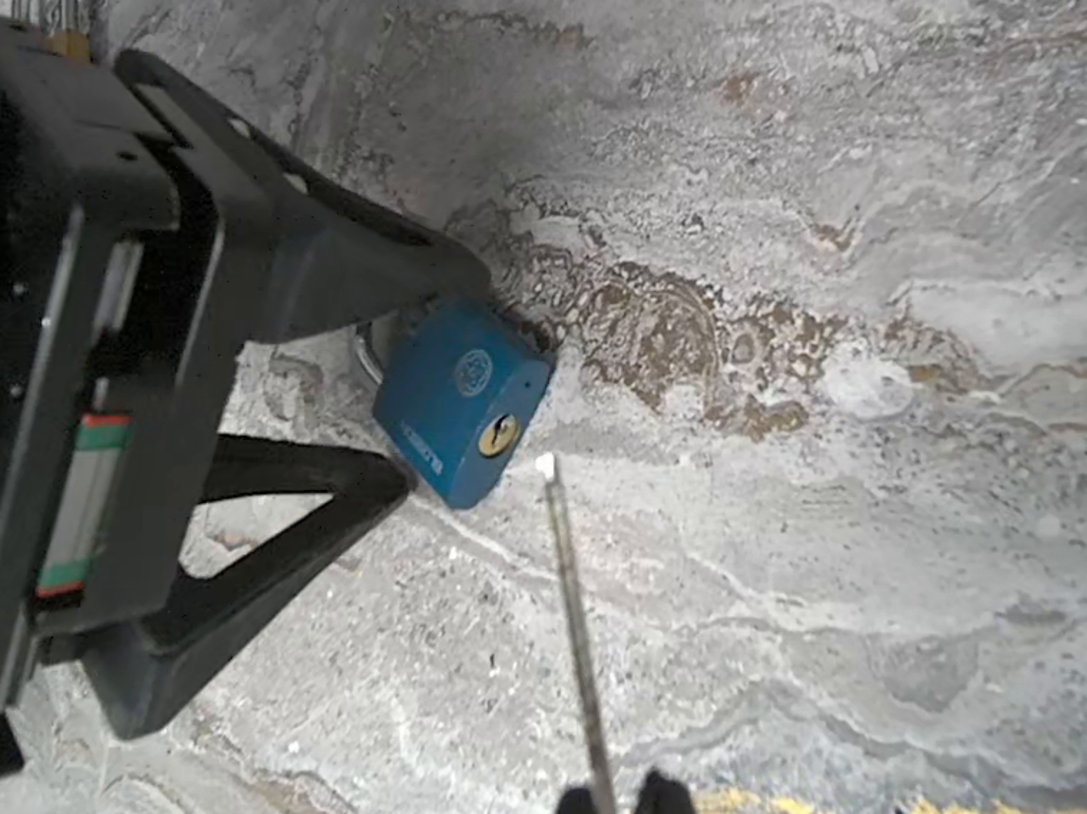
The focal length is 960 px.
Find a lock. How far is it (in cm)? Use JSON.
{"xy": [465, 410], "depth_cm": 21.0}
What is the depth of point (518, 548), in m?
0.215
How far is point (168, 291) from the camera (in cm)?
13.8
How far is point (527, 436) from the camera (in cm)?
21.9
